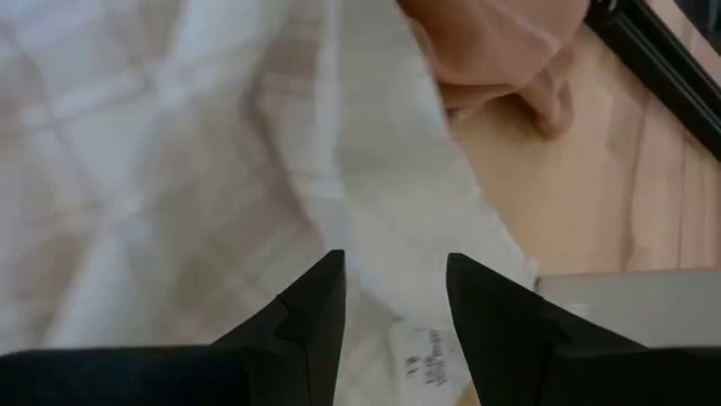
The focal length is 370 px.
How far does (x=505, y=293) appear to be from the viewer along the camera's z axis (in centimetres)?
7.9

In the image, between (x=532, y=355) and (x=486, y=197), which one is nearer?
(x=532, y=355)

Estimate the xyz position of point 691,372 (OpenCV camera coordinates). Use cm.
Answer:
(3.3, 1.7, 3.6)

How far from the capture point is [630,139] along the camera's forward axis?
365 mm

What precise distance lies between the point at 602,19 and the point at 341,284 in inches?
16.68

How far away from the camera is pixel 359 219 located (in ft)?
0.68

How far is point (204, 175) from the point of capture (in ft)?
0.56

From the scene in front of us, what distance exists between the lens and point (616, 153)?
34.9cm

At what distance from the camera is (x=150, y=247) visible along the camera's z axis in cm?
15.6

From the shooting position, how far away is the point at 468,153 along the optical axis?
256 millimetres

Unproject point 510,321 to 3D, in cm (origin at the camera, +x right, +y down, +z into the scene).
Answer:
(2.8, 2.2, 6.8)

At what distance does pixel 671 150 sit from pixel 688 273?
0.953ft

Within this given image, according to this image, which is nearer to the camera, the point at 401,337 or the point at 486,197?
the point at 401,337

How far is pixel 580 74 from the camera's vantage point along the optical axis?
347 millimetres

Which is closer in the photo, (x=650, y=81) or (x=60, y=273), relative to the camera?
(x=60, y=273)

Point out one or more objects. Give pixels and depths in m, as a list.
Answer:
- small label (411, 361): 0.204 m

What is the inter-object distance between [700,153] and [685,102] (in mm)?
75
